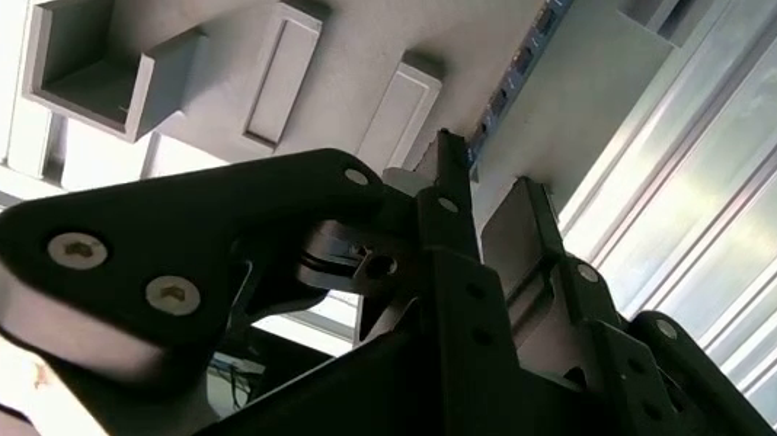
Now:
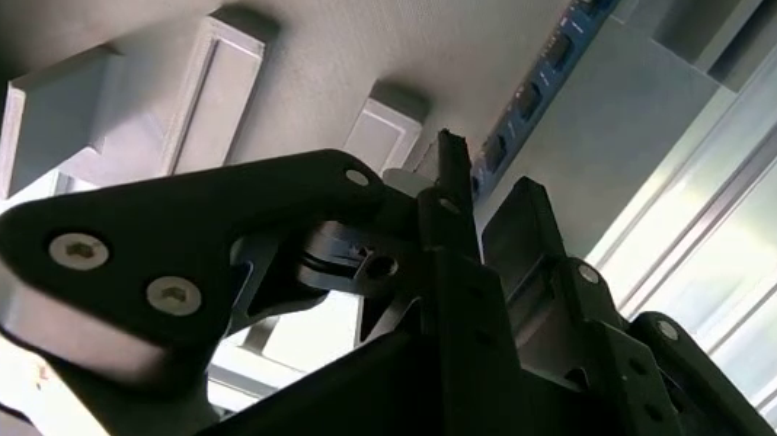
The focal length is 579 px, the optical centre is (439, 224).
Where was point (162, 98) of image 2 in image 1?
[237, 68]
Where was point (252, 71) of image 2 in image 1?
[311, 45]
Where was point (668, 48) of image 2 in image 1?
[627, 16]
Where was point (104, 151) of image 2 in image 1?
[190, 115]
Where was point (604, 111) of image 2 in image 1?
[584, 69]
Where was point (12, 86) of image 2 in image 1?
[144, 57]
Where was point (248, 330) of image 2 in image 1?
hidden
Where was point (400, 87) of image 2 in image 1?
[424, 54]
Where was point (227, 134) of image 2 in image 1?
[290, 98]
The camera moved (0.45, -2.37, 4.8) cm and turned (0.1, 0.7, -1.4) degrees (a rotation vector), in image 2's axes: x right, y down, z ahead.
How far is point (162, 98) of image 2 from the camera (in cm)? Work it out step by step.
In image 1: (237, 68)
Lens distortion: small
With the camera's turn undone = (237, 68) rotated by (-0.1, -0.7, 1.4) degrees = (233, 63)
Disparity in x = 233 - 162 = 71 px
Pixels from centre = 233 - 439 = -206 px
Depth = (focal length * move right - pixels from centre * move ahead) / disparity = (579 * 0.45 - (-206) * 4.8) / 71 = (260.55 - (-988.8)) / 71 = 1249.35 / 71 = 17.6 cm
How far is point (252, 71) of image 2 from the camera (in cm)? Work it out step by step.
In image 1: (311, 45)
Lens distortion: small
With the camera's turn undone = (311, 45) rotated by (-0.1, -0.7, 1.4) degrees = (308, 42)
Disparity in x = 308 - 252 = 56 px
Pixels from centre = 308 - 439 = -131 px
Depth = (focal length * move right - pixels from centre * move ahead) / disparity = (579 * 0.45 - (-131) * 4.8) / 56 = (260.55 - (-628.8)) / 56 = 889.35 / 56 = 15.9 cm
